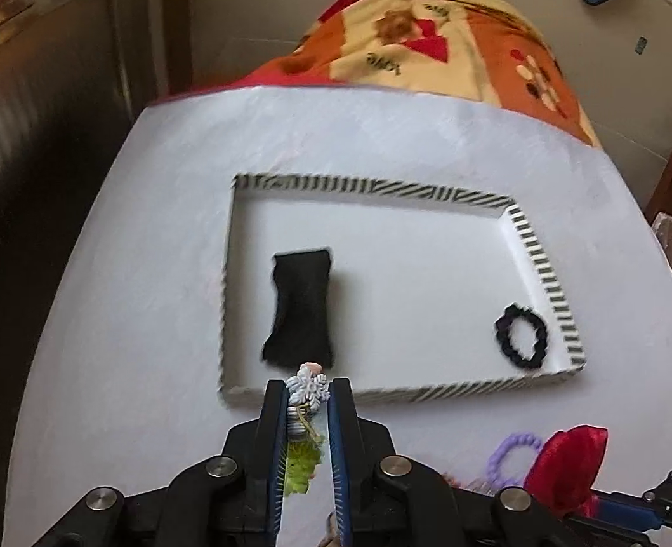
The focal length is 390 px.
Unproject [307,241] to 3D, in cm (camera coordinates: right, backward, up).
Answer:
(-2.8, -38.3, 3.2)

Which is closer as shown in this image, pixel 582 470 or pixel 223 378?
pixel 582 470

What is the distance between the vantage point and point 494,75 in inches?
21.70

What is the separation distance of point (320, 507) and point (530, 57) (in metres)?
0.781

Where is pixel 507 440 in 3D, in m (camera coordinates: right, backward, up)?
(0.149, -0.288, -0.139)

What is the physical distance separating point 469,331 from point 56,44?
0.584 meters

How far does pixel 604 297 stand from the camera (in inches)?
16.71

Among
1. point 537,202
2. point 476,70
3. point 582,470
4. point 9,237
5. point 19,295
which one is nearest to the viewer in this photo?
point 582,470

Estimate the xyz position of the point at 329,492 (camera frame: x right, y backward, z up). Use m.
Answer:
(-0.003, -0.249, -0.156)

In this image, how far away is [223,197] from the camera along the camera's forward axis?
40.0cm

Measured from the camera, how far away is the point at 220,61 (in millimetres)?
751

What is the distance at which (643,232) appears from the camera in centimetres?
52.9

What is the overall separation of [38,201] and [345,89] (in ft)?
1.396

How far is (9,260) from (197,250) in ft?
0.797

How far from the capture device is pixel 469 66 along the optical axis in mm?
524

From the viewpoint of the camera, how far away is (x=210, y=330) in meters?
0.309

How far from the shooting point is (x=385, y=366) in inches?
12.48

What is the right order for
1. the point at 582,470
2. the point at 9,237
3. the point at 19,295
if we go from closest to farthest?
the point at 582,470 < the point at 9,237 < the point at 19,295

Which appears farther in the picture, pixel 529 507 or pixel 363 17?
pixel 363 17

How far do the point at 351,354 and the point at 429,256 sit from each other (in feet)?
0.480

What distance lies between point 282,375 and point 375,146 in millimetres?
302

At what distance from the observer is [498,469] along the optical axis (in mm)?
276

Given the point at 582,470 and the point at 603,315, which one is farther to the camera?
the point at 603,315
